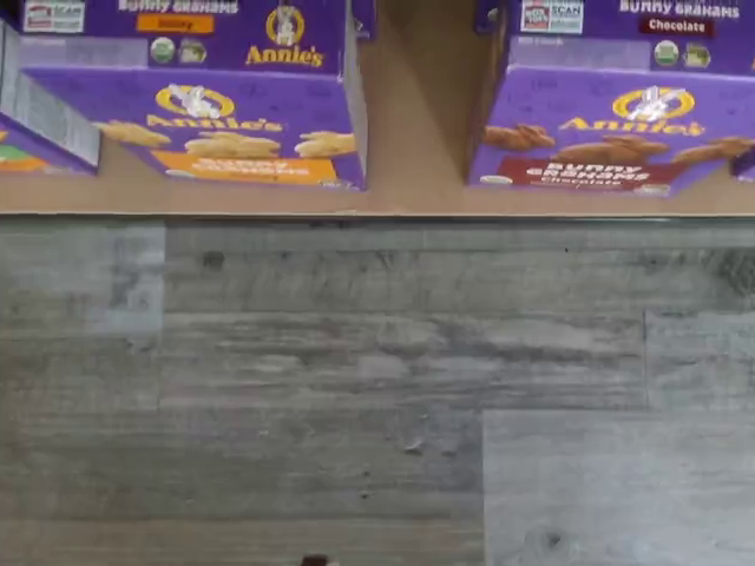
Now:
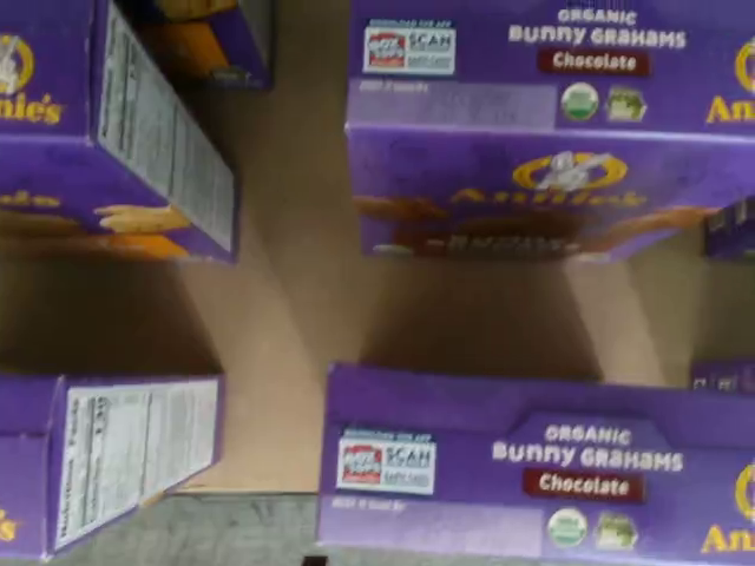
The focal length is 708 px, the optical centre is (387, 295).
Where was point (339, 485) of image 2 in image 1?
[521, 31]
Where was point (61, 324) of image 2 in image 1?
hidden
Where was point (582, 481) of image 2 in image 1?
[675, 25]
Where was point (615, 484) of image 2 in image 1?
[696, 26]
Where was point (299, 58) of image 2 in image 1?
out of view
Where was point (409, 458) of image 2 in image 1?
[565, 13]
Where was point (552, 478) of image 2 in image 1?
[656, 23]
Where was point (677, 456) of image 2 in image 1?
[735, 10]
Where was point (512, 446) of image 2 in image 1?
[631, 4]
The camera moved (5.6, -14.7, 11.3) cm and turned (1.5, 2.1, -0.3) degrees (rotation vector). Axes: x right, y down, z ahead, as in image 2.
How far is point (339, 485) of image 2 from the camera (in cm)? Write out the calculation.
In image 1: (521, 31)
Lens distortion: small
Corrected for the turn = (521, 31) rotated by (-1.5, -2.1, 0.3) degrees = (494, 54)
Parallax in y = 54 − 485 = -431 px
Pixels from centre = 54 − 295 = -241 px
Depth = (focal length × move down − pixels from centre × move ahead) ÷ parallax = (708 × (-14.7) − (-241) × 11.3) ÷ (-431) = (-10407.6 − (-2723.3)) ÷ (-431) = -7684.3 ÷ (-431) = 17.8 cm
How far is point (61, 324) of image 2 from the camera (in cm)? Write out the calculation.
In image 1: hidden, so can't triangulate
Estimated depth ≈ 38.2 cm
